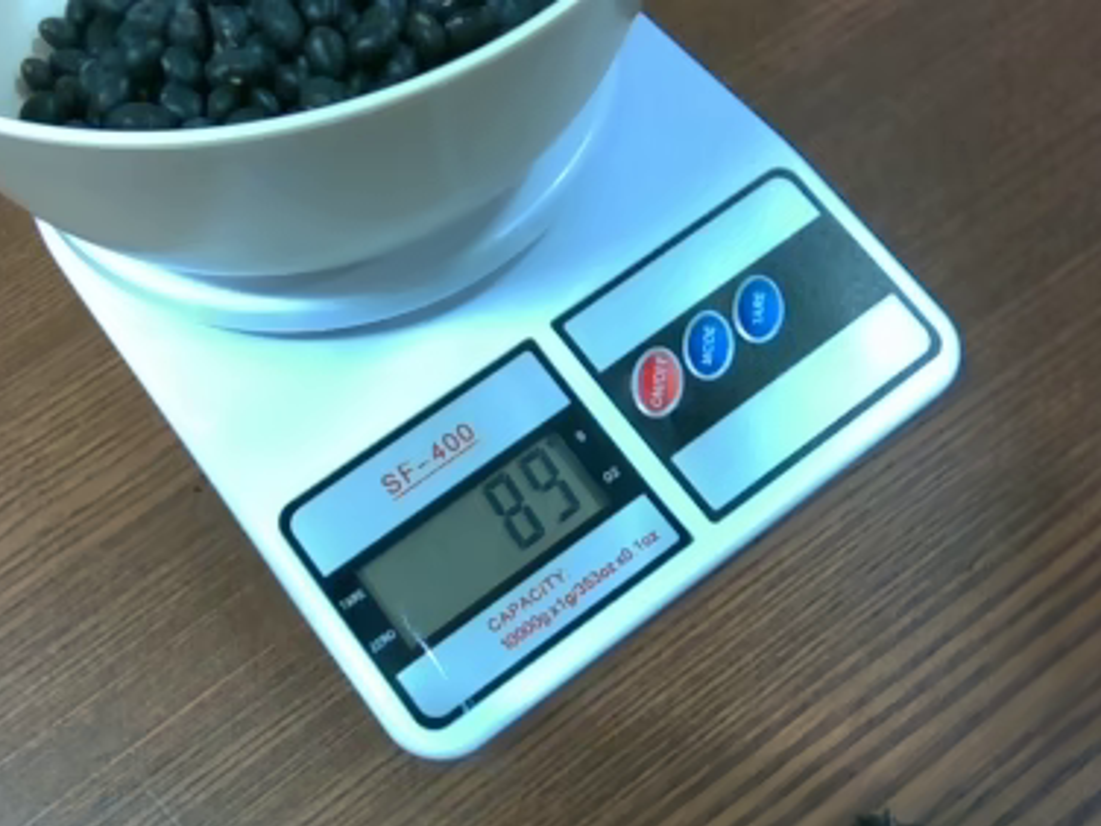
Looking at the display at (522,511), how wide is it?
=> 0.020 metres
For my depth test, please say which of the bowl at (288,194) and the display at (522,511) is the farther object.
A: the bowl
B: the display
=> B: the display
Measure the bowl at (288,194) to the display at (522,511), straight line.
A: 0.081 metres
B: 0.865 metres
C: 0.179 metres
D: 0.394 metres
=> A: 0.081 metres
